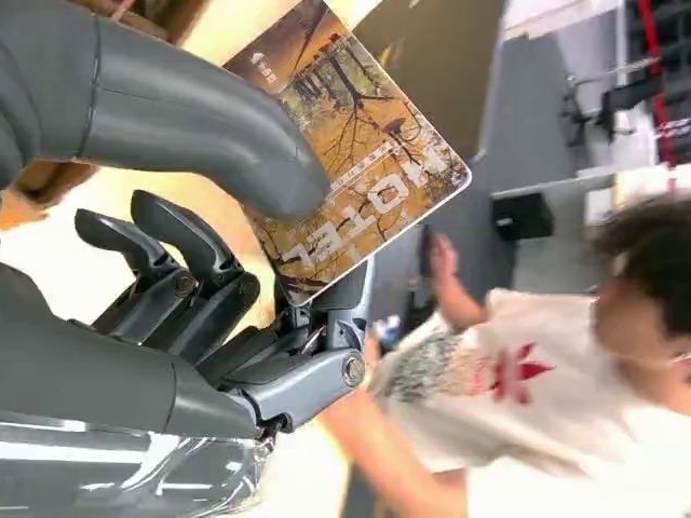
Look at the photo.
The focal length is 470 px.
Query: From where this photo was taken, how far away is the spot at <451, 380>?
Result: About 89.5 centimetres
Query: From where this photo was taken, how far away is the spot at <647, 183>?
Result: About 266.3 centimetres
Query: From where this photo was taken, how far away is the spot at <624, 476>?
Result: About 66.7 centimetres
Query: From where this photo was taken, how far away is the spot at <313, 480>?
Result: About 49.5 centimetres
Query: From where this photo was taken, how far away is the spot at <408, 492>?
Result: About 55.4 centimetres
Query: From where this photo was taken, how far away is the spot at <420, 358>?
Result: About 94.5 centimetres
